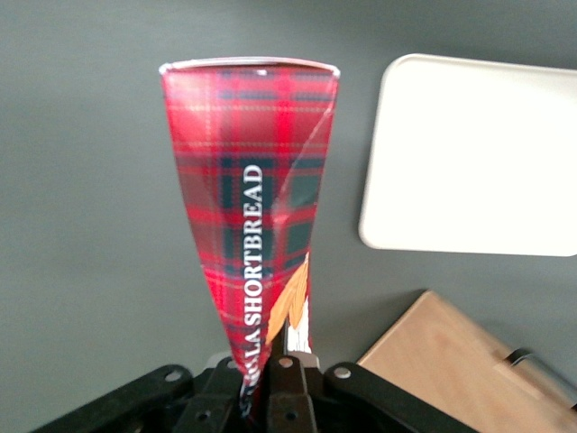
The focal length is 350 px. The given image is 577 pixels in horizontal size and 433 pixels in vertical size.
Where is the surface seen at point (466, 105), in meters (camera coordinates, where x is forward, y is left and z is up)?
(0.466, -0.235, 0.156)

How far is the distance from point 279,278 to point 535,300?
0.662m

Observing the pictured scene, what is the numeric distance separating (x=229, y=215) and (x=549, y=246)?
0.638 metres

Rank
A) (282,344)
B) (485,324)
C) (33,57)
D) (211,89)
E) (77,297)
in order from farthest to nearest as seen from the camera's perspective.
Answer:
(485,324) → (77,297) → (33,57) → (282,344) → (211,89)

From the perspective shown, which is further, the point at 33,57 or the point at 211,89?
the point at 33,57

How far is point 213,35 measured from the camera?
415mm

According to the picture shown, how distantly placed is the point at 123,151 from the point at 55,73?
0.113 metres

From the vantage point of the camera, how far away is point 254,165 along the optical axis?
0.255 ft

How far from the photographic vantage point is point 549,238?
549 mm

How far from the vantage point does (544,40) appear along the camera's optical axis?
44.6cm

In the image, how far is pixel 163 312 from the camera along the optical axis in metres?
0.546

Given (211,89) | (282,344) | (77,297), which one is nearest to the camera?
(211,89)

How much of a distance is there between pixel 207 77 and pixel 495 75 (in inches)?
19.83

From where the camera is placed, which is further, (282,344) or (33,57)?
(33,57)

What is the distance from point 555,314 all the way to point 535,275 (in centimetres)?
9.8

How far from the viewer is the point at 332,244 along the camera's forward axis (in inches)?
20.66

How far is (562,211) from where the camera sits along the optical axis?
534mm

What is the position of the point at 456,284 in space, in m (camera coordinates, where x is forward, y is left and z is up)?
(0.567, -0.269, -0.103)

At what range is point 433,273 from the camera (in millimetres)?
556

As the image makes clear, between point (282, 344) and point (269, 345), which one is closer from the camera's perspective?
point (269, 345)

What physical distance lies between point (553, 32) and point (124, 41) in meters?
0.530

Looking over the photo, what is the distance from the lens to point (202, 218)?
0.275 feet

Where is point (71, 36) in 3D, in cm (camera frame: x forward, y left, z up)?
(40.4, 25.5, 21.4)
